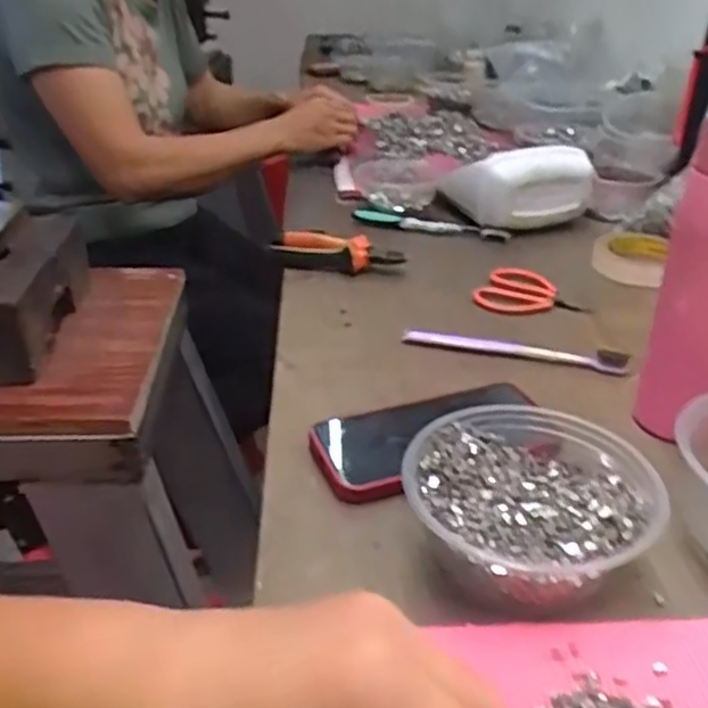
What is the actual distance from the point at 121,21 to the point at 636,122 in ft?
2.47

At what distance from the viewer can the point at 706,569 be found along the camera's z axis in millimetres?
432

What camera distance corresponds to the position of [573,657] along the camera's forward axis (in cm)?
36.4

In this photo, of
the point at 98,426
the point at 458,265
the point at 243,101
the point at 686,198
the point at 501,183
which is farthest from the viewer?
the point at 243,101

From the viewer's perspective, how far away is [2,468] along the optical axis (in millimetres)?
637

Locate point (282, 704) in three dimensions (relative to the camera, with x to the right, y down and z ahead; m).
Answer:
(-0.020, 0.099, 0.214)

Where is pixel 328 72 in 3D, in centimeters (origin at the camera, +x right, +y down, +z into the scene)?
(-6.4, -70.1, 188.6)

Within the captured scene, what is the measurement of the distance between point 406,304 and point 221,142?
1.600ft

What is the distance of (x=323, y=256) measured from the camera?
2.577ft

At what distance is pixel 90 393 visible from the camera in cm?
64.7

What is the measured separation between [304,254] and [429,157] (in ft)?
1.42

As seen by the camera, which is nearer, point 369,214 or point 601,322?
point 601,322

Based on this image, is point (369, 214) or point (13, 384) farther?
point (369, 214)

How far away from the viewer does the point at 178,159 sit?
1022 millimetres

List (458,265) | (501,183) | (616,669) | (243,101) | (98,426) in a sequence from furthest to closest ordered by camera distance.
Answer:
1. (243,101)
2. (501,183)
3. (458,265)
4. (98,426)
5. (616,669)

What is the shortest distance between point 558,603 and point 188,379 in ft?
1.92

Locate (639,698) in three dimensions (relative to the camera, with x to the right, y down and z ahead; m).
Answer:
(0.129, 0.156, 0.343)

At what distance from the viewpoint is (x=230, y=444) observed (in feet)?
3.29

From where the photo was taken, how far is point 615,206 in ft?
3.26

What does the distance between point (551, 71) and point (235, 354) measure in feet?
2.55

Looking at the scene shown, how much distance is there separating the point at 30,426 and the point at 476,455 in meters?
0.38

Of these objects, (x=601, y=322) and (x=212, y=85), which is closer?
(x=601, y=322)

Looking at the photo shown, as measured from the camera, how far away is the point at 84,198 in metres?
1.07
